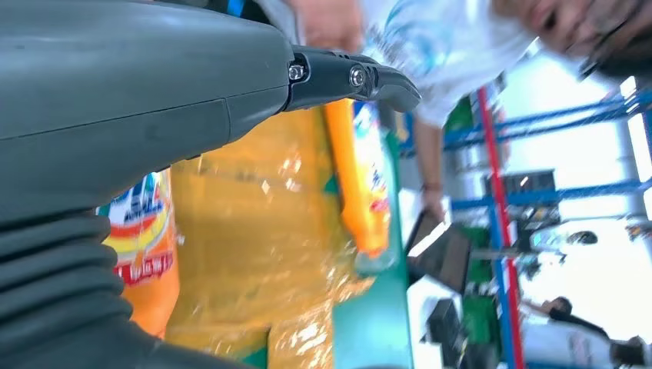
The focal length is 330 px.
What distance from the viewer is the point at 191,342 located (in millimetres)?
271

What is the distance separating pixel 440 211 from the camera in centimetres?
88.0
